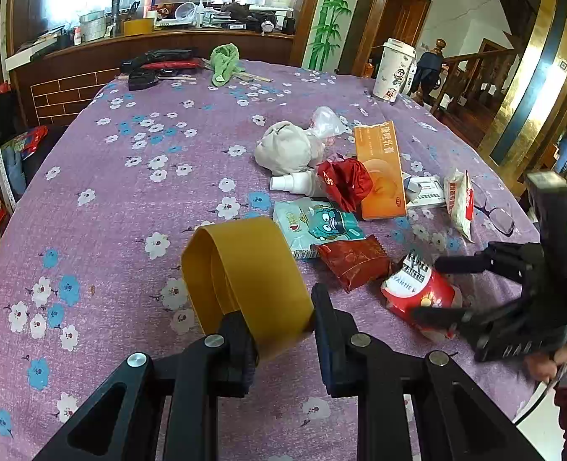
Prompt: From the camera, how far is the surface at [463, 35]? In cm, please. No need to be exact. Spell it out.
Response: Two hundred eighty-six centimetres.

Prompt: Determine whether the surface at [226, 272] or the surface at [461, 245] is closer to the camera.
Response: The surface at [226, 272].

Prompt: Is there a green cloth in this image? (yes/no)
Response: Yes.

